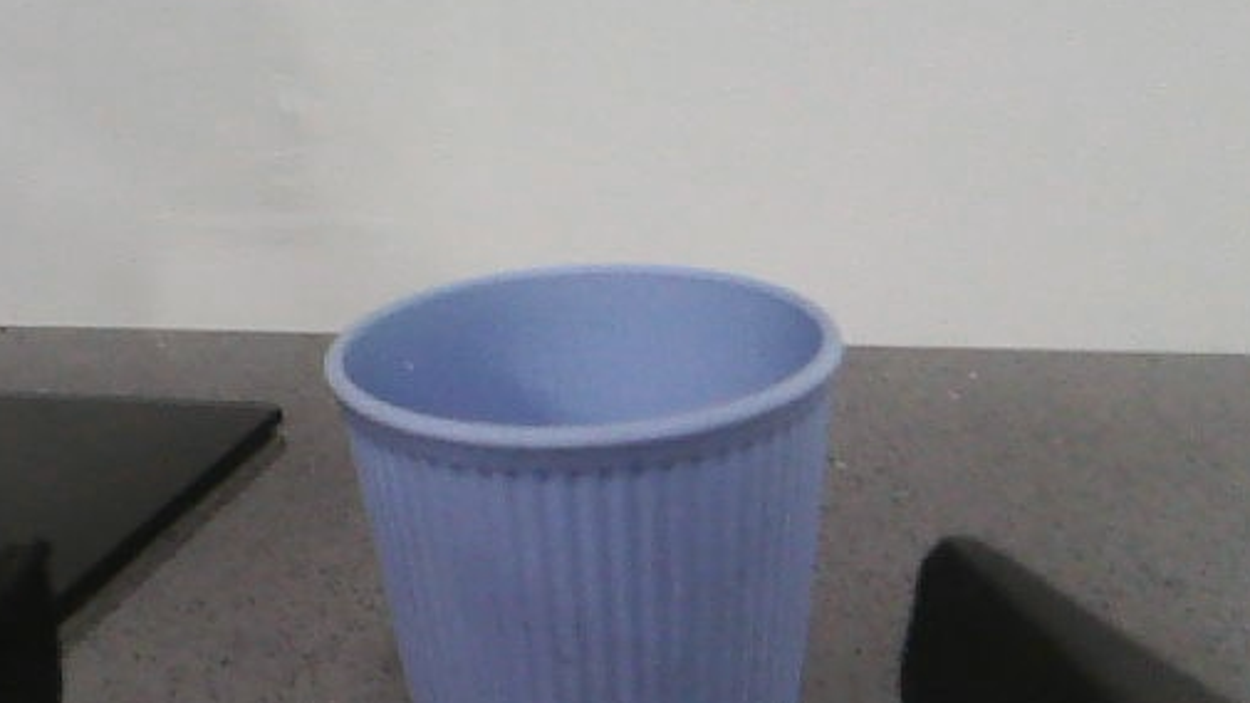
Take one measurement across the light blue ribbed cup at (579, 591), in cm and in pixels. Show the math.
Physical span ≈ 6.7 cm
Edge pixels: (387, 591), (810, 591)
Span in pixels = 810 - 387 = 423 px
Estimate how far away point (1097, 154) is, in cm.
44.9
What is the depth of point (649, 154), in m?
0.50
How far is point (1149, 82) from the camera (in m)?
0.44
